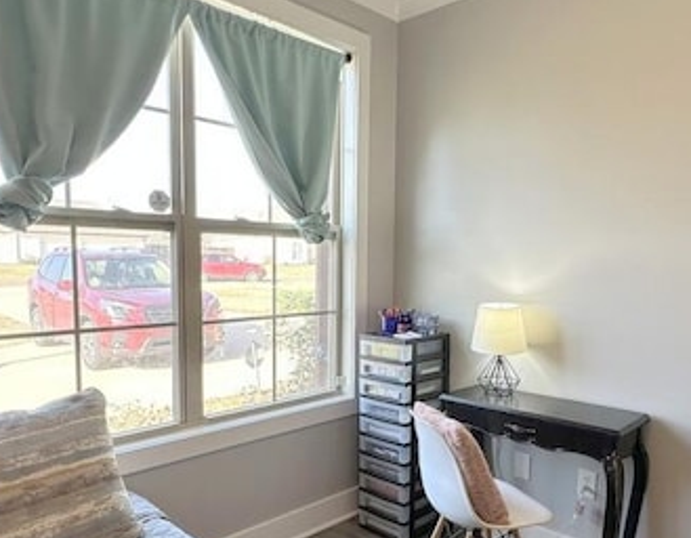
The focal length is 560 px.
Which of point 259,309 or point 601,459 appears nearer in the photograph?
point 601,459

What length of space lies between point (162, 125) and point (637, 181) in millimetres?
1908

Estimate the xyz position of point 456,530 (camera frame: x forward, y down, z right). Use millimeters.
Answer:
(2634, 1288, 545)

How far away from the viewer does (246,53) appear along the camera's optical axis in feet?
7.99

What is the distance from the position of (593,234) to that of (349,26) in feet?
5.08

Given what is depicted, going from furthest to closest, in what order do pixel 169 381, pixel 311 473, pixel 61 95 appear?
pixel 311 473
pixel 169 381
pixel 61 95

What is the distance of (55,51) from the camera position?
1.86m

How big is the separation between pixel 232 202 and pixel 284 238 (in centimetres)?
34

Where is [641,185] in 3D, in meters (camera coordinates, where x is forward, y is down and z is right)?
(2.27, -0.32, 1.18)

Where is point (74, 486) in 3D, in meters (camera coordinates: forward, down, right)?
(1.45, 0.59, -0.73)

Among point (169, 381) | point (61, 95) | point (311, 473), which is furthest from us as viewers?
point (311, 473)

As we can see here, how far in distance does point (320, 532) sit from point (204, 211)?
5.40ft

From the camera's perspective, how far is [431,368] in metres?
2.76

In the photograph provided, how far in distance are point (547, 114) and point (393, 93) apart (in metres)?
0.90

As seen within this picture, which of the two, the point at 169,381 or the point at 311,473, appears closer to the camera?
the point at 169,381

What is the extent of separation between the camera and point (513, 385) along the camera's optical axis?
2.59 metres

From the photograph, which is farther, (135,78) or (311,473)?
(311,473)

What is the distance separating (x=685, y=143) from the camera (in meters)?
2.17

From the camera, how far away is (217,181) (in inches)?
95.6

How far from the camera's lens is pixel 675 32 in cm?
221

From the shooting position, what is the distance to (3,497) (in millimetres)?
1331

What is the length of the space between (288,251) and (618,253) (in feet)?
4.81

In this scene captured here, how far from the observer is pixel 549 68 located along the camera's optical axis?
8.32ft
